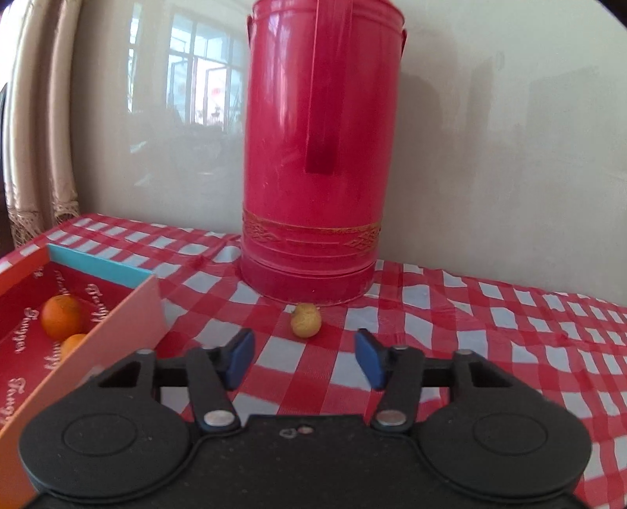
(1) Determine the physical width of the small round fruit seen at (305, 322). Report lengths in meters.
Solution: 0.025 meters, roughly.
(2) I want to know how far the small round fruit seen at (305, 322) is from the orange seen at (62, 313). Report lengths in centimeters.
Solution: 20.6 centimeters
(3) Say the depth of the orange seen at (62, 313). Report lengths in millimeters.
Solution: Maybe 173 millimeters.
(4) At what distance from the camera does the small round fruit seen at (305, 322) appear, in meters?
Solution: 0.228 meters.
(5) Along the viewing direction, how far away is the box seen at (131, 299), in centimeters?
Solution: The depth is 17.0 centimeters.
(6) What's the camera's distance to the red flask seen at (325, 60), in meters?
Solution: It's 0.153 meters away.
